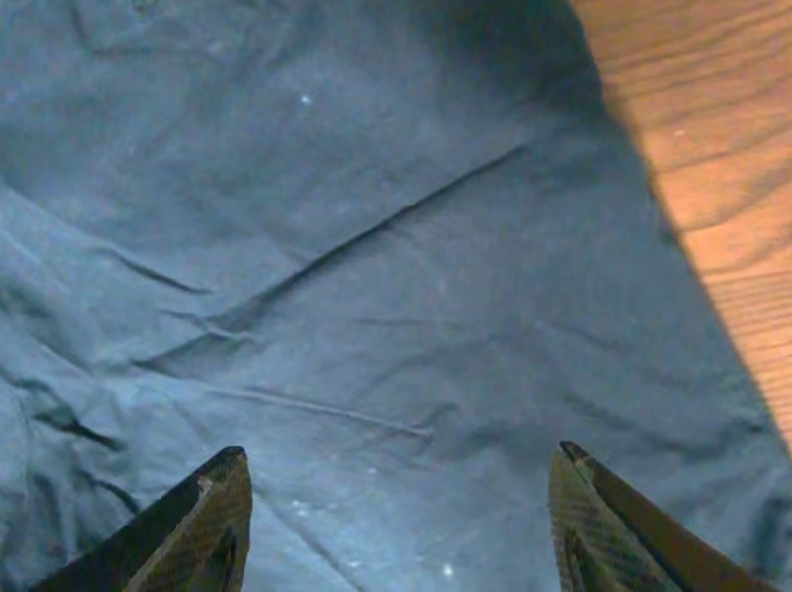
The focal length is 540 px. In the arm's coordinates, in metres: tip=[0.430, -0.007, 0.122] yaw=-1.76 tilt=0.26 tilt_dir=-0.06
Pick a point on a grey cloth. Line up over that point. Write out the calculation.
Grey cloth: at (269, 228)
Going straight down, the gripper lands at: (407, 321)
Gap right in the image ≈ -0.057 m
Gap up in the image ≈ 0.039 m
Image right, in the arm's axes = (cos(yaw), sin(yaw)) = (cos(-1.76), sin(-1.76)) = (-0.188, -0.982)
Image up, in the arm's axes = (-sin(yaw), cos(yaw)) = (0.982, -0.188)
Move = gap right × image right + gap up × image up = -0.057 × (-0.188, -0.982) + 0.039 × (0.982, -0.188) = (0.049, 0.049) m
New position = tip + move = (0.430, -0.007) + (0.049, 0.049) = (0.479, 0.042) m
Distance to move = √(0.049² + 0.049²) = 0.069 m
Lined up before the move (within 0.02 m)? 0.069 ≥ 0.02, so no
